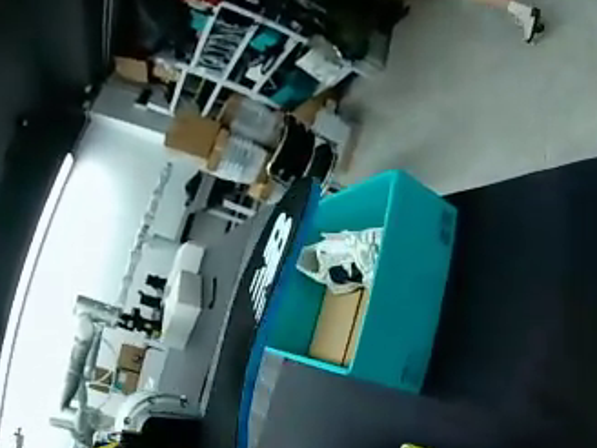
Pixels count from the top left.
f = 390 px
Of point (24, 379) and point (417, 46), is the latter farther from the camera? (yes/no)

No

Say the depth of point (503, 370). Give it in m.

0.40

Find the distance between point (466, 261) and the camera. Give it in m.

0.53

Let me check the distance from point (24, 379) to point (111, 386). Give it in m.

1.21

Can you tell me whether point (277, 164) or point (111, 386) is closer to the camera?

point (277, 164)

